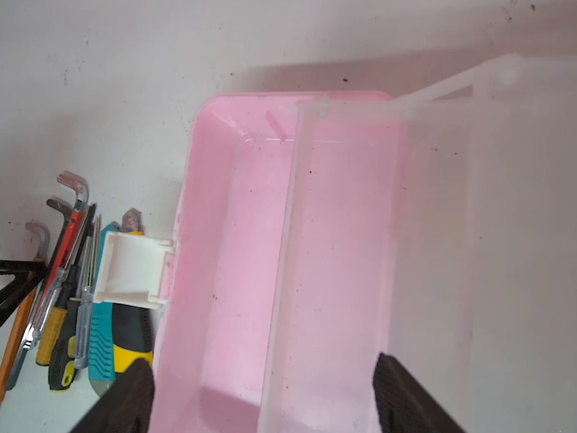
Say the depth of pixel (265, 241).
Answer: Approximately 0.288 meters.
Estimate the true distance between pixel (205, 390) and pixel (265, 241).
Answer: About 0.134 meters apart.
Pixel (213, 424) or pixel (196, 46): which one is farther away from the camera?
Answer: I think pixel (196, 46).
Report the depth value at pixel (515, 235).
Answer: I'd estimate 0.246 meters.
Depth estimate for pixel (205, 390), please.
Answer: Somewhere near 0.288 meters.
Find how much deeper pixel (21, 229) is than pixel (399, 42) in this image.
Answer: That's about 0.091 meters.
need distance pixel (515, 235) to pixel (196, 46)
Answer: Close to 0.337 meters.
